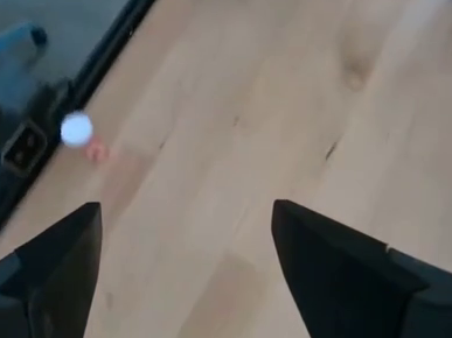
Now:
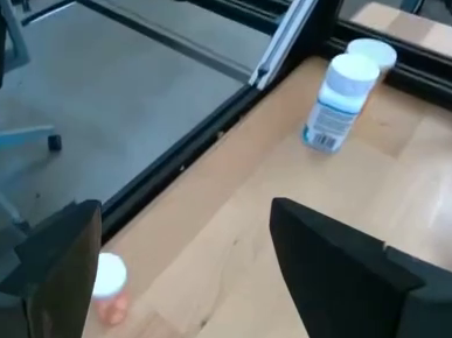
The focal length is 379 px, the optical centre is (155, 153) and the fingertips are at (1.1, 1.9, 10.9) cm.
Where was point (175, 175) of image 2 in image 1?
[125, 40]
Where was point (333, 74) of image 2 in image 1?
out of view
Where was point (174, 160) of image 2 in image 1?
[123, 25]
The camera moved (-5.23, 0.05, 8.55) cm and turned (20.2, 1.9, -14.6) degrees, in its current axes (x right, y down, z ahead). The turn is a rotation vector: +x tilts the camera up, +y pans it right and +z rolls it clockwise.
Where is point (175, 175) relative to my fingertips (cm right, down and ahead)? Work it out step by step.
In image 1: (125, 40)
Lens distortion: small
With the camera's turn undone = (125, 40) rotated by (-20.2, -1.9, 14.6) degrees = (126, 170)
Disparity in x = 126 - 175 = -49 px
Pixels from centre = 126 - 155 = -29 px
Depth = (focal length × move right - pixels from centre × move ahead) / disparity = (379 × (-5.23) - (-29) × 8.55) / (-49) = (-1982.17 - (-247.95)) / (-49) = -1734.22 / (-49) = 35.4 cm
Right of the camera = (x - centre x) × depth / focal length = (175 - 155) × 35.4 / 379 = 1.9 cm
Down from the camera = (y - centre y) × depth / focal length = (175 - 153) × 35.4 / 379 = 2.1 cm
From the fingertips = (right, down, depth) - fingertips = (1.9, 2.1, 35.4) - (1.1, 1.9, 10.9) = (0.8, 0.2, 24.5) cm
Between the fingers? no
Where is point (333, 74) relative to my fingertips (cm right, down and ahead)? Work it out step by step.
In image 1: out of view, so can't triangulate
Estimated depth ≈ 32.2 cm
Right of the camera ≈ 15.3 cm
Down from the camera ≈ -6.8 cm
From the fingertips = (right, down, depth) - fingertips = (15.3, -6.8, 32.2) - (1.1, 1.9, 10.9) = (14.2, -8.7, 21.3) cm
Between the fingers? no
